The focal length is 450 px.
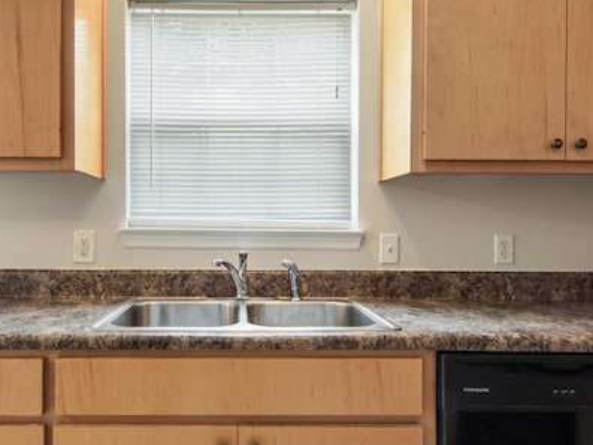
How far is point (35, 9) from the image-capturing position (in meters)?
1.34

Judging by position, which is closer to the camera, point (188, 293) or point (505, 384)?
point (505, 384)

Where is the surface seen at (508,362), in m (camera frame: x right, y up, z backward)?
(0.53, -0.35, -1.25)

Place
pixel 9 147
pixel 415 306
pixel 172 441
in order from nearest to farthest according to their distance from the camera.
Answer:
pixel 172 441 → pixel 9 147 → pixel 415 306

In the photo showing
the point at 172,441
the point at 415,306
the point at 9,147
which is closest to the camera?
the point at 172,441

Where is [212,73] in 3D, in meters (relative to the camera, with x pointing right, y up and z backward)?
(-0.34, 0.60, -1.81)

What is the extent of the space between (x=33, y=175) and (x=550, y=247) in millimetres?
2049

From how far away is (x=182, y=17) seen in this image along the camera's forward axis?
1.78 meters

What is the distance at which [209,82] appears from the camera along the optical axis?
181 centimetres

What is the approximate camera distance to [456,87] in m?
1.50

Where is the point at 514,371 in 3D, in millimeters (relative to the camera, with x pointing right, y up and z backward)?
(545, -377, -1244)

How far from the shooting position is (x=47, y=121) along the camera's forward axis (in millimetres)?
1357

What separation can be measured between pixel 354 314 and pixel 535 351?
58 cm

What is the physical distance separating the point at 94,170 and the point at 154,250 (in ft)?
1.24

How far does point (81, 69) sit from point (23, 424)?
1.11 m

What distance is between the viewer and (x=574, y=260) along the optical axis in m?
1.93

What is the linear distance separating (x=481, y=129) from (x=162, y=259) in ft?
3.98

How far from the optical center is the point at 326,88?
6.11 ft

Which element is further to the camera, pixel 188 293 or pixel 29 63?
pixel 188 293

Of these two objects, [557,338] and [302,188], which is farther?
[302,188]

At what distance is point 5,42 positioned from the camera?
1326 millimetres

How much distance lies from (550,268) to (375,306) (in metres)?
0.77

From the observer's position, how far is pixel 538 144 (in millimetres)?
1540
